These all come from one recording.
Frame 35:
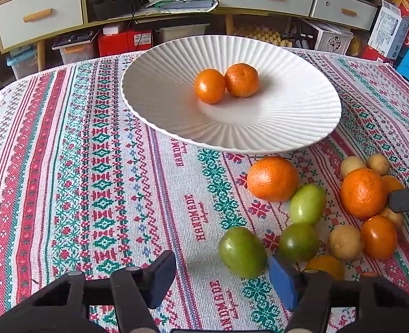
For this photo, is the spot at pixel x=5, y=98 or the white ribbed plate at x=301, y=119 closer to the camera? The white ribbed plate at x=301, y=119.
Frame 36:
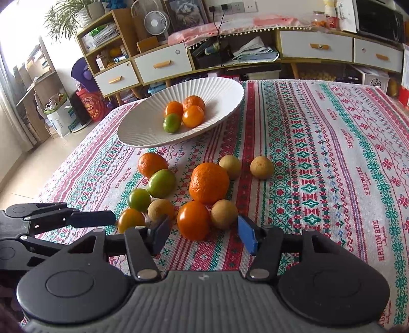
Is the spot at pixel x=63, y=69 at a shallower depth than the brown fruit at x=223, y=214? No.
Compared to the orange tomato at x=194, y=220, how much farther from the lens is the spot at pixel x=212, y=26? 0.692 m.
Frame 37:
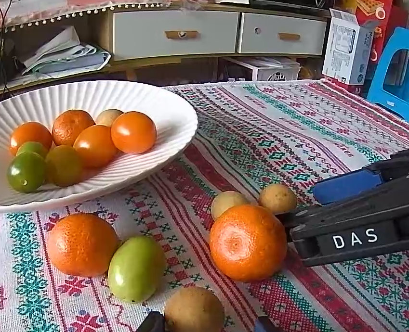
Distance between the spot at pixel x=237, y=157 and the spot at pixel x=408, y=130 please 0.266 m.
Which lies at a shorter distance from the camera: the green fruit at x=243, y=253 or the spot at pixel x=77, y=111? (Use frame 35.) The green fruit at x=243, y=253.
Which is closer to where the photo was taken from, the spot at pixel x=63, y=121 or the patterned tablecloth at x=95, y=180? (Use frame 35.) The patterned tablecloth at x=95, y=180.
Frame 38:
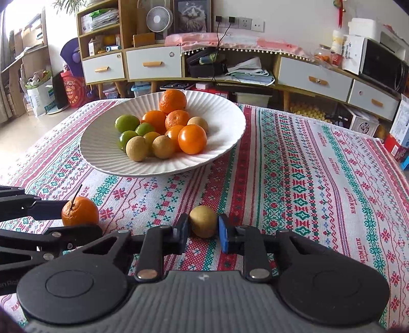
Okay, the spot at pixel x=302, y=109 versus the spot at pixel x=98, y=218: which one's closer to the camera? The spot at pixel x=98, y=218.
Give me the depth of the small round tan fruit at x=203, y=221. 0.133 m.
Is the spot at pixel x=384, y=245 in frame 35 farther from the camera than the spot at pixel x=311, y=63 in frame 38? No.
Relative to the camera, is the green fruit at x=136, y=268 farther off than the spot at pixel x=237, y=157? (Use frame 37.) No.
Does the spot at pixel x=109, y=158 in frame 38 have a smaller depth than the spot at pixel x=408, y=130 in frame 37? Yes.
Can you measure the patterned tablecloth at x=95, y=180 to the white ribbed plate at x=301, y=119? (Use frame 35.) 0.186 m.
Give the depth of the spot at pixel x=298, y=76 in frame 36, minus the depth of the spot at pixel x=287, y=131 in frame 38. 0.663 m.
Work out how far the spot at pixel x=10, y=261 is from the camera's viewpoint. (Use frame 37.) 0.185 m.
